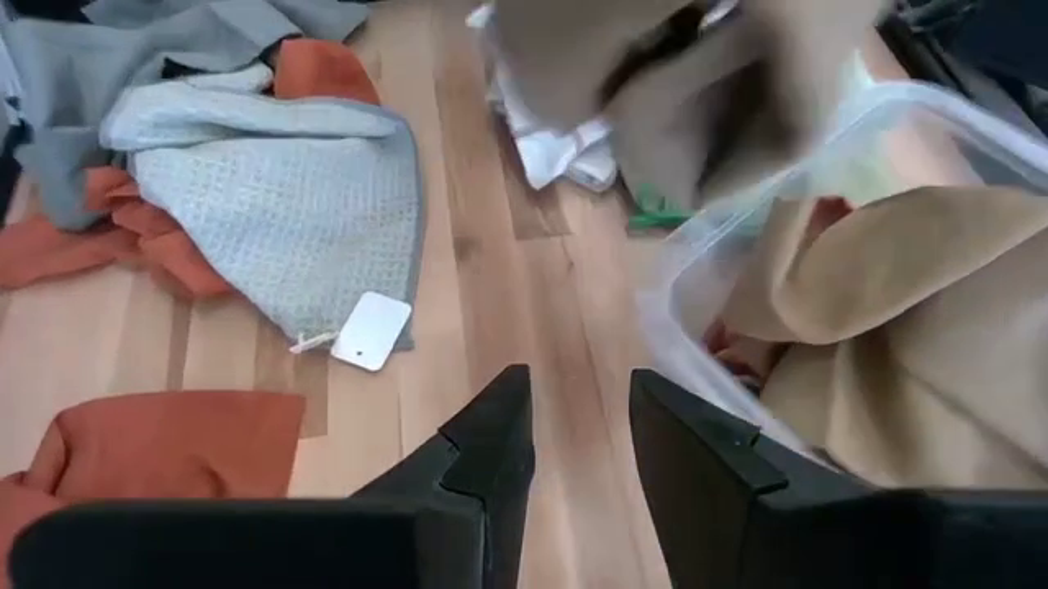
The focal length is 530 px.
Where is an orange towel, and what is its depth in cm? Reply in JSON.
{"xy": [140, 239], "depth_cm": 31.7}
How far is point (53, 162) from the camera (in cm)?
32.6
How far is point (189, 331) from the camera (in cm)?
34.2
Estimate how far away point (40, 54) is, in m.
0.33
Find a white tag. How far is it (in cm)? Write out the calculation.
Position in the image: (377, 321)
Edges: (354, 364), (387, 298)
Size in the image = √((387 − 354)² + (364 − 298)²) = 74 px
Physical size ≈ 4.7 cm
Depth = focal length × physical size / size in the image = 530 × 4.7 / 74 = 33.7 cm
